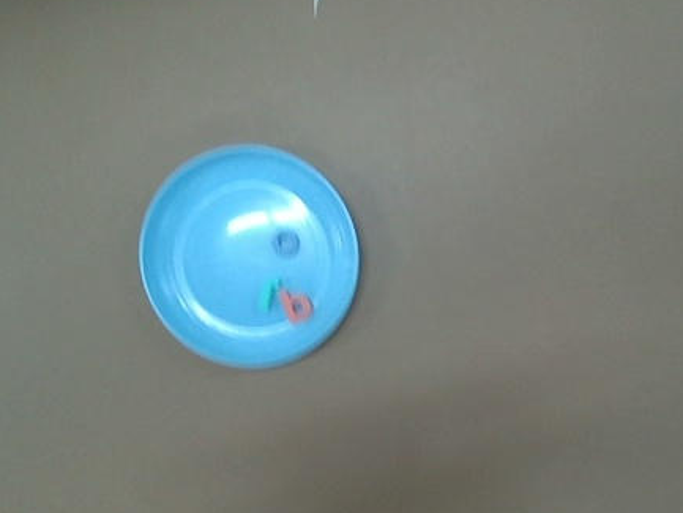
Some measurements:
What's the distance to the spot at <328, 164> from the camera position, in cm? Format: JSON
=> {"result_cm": 58.3}
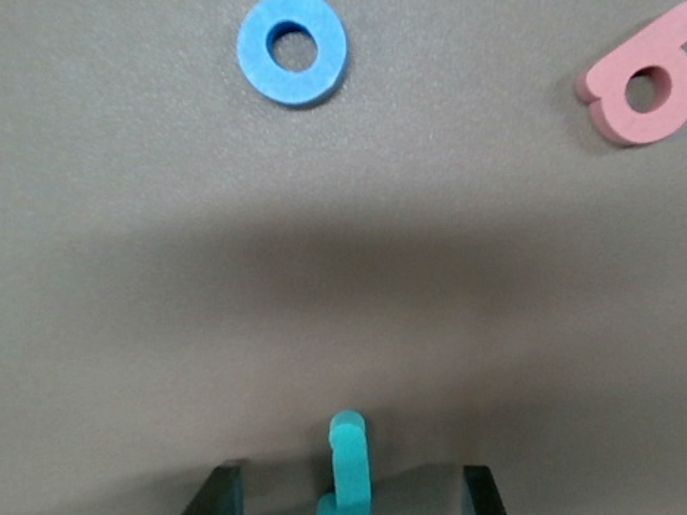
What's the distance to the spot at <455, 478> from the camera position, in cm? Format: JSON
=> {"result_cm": 15.5}
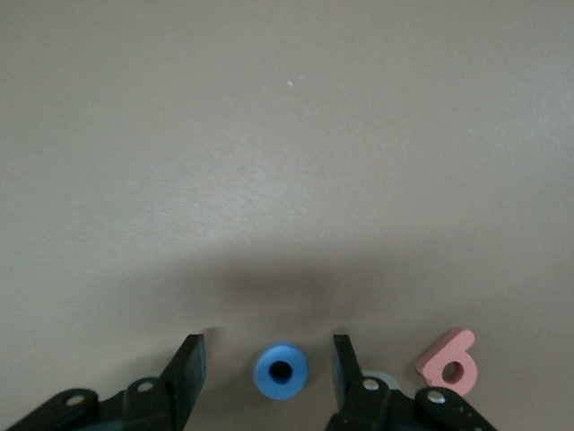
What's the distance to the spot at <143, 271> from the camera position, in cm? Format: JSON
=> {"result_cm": 16.7}
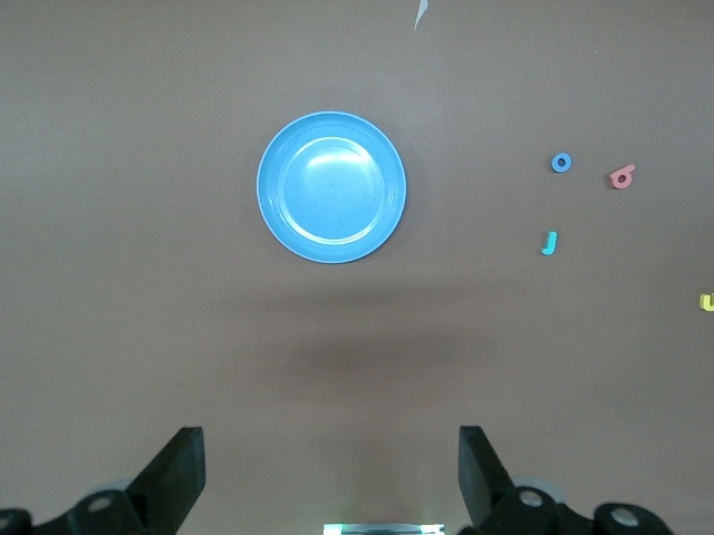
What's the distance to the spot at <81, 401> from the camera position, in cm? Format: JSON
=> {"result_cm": 66.3}
